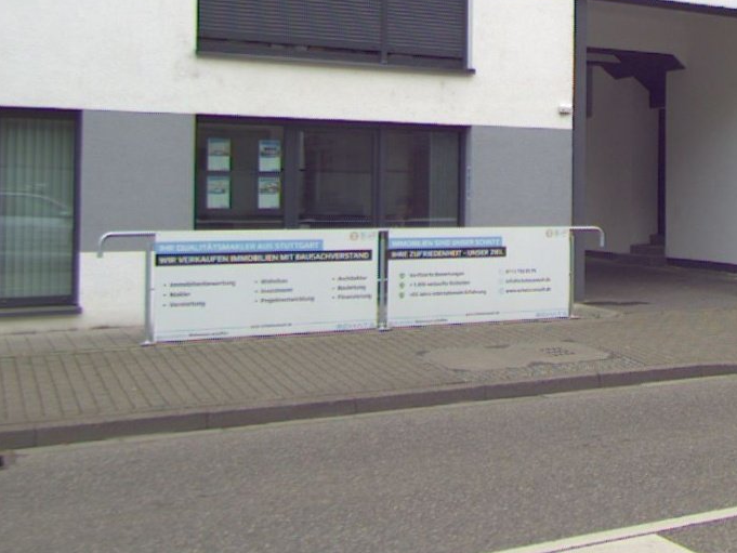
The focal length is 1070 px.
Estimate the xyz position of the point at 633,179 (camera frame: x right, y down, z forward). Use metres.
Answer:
(4.63, -1.61, 18.14)

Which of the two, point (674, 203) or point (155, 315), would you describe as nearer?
point (155, 315)

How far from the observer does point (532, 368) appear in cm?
878

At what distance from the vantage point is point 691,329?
34.6ft

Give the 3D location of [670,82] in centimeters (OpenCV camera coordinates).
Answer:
(493, -303, 1677)

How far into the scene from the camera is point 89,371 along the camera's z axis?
8887mm

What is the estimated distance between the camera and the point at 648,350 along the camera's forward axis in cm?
953

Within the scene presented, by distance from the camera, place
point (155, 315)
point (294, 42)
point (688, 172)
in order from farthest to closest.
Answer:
1. point (688, 172)
2. point (294, 42)
3. point (155, 315)

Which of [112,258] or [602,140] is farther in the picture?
[602,140]

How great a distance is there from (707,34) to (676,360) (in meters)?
8.54

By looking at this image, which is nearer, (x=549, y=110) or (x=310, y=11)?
(x=310, y=11)

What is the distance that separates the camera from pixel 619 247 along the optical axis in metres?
18.4

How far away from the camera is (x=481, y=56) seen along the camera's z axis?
38.1ft

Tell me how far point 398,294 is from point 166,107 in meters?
2.79

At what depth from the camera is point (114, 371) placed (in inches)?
351

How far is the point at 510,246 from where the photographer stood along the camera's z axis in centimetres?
1068

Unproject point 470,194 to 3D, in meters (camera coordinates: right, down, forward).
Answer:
(1.13, -0.86, 11.72)

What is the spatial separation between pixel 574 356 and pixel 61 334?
15.3ft

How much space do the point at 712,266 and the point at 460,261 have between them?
276 inches

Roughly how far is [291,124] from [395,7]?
1.70 metres

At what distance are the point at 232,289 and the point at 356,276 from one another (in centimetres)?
113

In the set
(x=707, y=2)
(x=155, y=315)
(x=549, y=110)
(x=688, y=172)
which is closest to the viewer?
(x=155, y=315)

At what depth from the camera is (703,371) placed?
342 inches
